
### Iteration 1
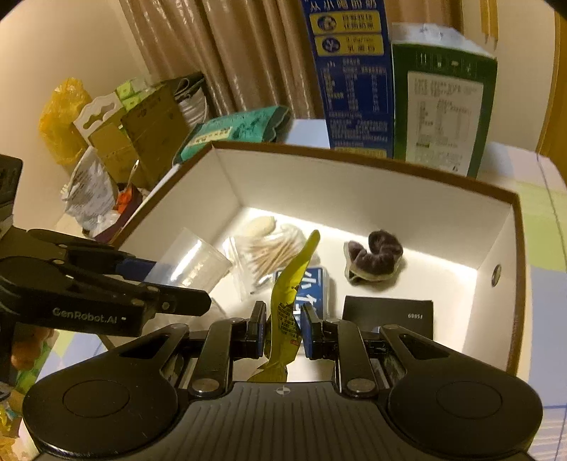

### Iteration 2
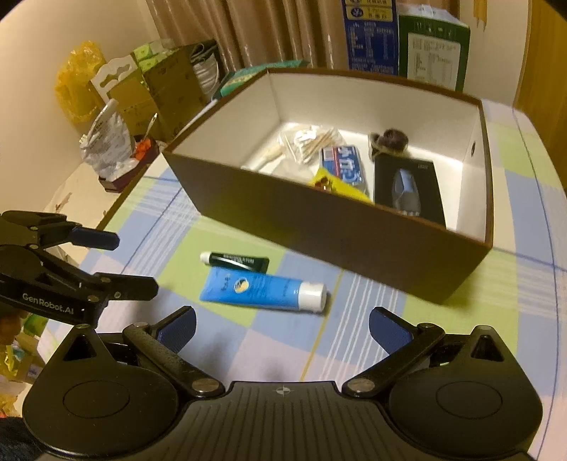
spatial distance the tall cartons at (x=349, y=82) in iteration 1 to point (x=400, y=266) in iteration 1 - 0.216 m
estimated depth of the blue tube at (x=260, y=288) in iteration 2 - 0.255 m
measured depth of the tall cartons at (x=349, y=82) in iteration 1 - 0.260 m
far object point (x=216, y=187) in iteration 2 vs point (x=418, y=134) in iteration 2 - point (x=418, y=134) in iteration 2
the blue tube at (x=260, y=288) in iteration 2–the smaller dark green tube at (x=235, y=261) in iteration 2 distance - 0.049 m
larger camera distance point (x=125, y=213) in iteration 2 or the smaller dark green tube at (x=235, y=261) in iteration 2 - point (x=125, y=213) in iteration 2
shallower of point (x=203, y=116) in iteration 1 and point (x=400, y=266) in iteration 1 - point (x=400, y=266) in iteration 1
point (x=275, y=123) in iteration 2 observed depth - 0.432 m
